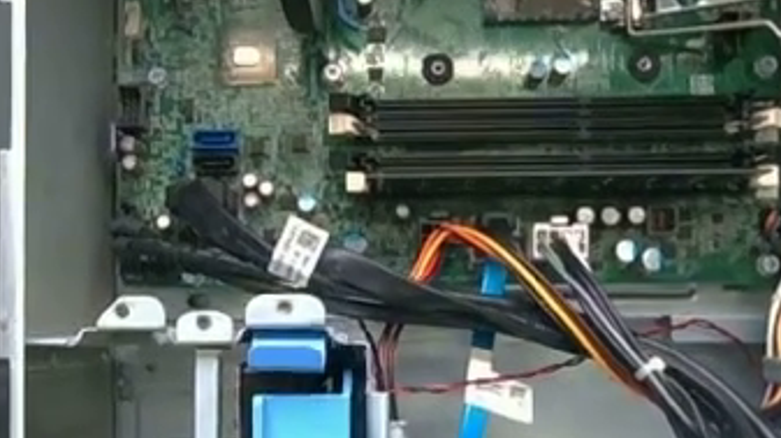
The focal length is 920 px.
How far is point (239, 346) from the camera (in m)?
0.206
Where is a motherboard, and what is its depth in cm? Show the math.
Location: (497, 15)
Opposite edges: (119, 10), (779, 23)
Span in pixels = √((779 − 119)² + (23 − 10)²) = 660 px
Physical span ≈ 23.5 cm
Depth = focal length × physical span ÷ span in pixels = 920 × 23.5 ÷ 660 = 32.8 cm
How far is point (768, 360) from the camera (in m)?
0.312
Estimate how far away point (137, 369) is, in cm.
36.0
